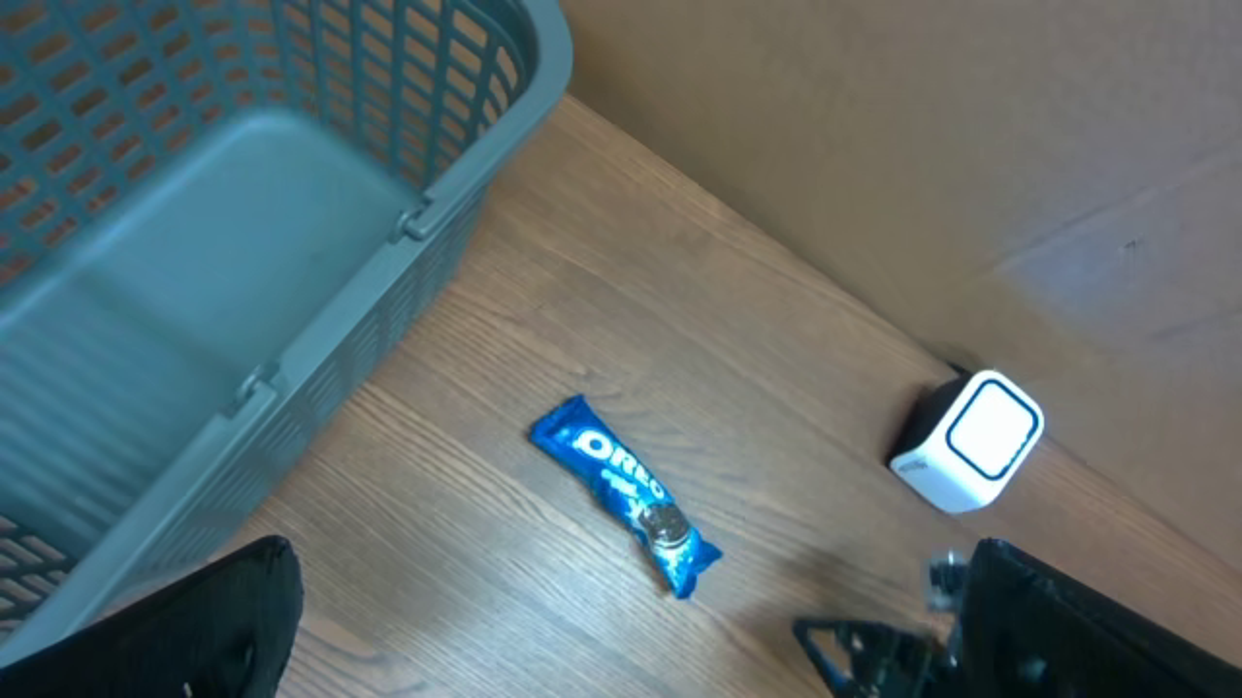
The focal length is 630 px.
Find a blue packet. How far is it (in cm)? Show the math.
Position in the image: (571, 435)
Opposite edges: (551, 412), (700, 572)
Apparent size = √((700 - 551)² + (572 - 412)²) = 219 px
Real size ≈ 18.4 cm
Depth = focal length · real size / apparent size = 630 · 18.4 / 219 = 52.9 cm
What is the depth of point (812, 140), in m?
0.591
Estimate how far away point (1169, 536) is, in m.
0.739
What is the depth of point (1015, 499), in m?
0.690
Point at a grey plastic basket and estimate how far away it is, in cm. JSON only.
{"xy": [235, 241], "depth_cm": 52.1}
